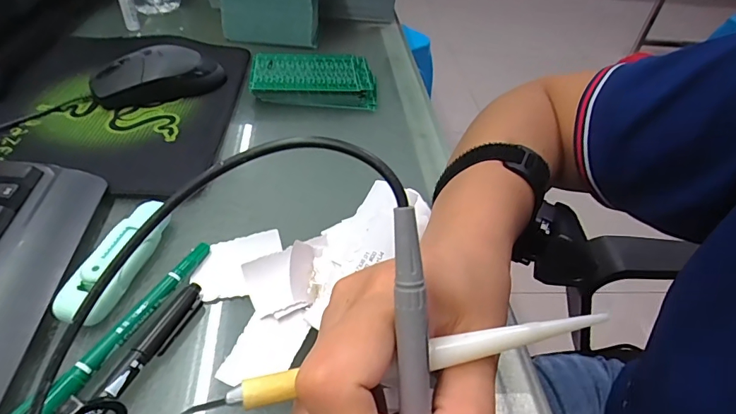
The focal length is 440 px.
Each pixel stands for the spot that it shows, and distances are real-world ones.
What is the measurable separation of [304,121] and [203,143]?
0.09m

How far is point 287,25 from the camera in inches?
19.56

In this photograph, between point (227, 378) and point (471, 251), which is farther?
point (227, 378)

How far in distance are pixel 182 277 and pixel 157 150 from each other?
143 millimetres

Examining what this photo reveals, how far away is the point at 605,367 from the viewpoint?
1.528 ft

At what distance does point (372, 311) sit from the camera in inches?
5.39

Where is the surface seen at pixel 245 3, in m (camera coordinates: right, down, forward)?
(-0.136, -0.226, 0.485)

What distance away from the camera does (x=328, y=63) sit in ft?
1.47

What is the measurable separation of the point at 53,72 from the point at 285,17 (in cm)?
23.9

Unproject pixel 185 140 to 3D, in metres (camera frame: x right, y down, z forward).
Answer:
(-0.152, -0.055, 0.363)

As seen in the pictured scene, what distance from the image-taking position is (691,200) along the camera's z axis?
0.859ft

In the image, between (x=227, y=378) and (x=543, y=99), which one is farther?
(x=543, y=99)

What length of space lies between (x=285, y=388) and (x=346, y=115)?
317 mm

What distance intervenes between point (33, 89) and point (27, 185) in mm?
182

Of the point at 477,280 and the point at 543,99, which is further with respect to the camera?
the point at 543,99

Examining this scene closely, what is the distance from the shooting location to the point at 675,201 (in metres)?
0.27

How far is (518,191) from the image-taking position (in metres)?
0.25

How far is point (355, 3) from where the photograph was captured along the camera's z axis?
0.58 m

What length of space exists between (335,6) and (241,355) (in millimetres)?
492

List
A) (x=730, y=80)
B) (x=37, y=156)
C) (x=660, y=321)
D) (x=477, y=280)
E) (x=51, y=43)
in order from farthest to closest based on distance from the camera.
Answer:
(x=51, y=43), (x=37, y=156), (x=660, y=321), (x=730, y=80), (x=477, y=280)

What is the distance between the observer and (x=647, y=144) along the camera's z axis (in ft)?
0.89

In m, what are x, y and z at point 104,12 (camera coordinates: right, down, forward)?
(-0.306, -0.226, 0.508)

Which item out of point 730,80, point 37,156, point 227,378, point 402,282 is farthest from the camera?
point 37,156
